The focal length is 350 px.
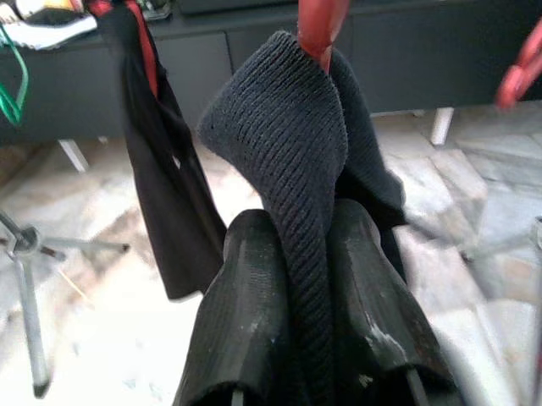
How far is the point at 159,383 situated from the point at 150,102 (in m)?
0.671

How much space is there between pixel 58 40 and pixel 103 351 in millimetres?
896

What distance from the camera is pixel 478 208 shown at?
3.434ft

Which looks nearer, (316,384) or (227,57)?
(316,384)

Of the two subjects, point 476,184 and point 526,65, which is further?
point 476,184

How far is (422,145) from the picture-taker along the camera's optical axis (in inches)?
51.72

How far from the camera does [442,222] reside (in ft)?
3.367

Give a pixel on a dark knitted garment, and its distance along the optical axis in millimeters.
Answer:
[297, 168], 69 millimeters

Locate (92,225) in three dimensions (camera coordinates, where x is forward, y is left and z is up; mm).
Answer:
(1187, 634, -85)

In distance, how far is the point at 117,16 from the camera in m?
0.363

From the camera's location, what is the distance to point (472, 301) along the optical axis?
0.839 m

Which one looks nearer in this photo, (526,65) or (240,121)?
(240,121)

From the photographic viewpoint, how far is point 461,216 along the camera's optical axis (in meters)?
1.033

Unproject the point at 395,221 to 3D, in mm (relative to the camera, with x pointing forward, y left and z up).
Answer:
(128, -46, -7)

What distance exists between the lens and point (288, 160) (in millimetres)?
69

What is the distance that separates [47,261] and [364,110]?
1260mm

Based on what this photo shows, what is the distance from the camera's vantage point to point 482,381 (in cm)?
71.1

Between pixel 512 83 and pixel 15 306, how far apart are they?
1.241m
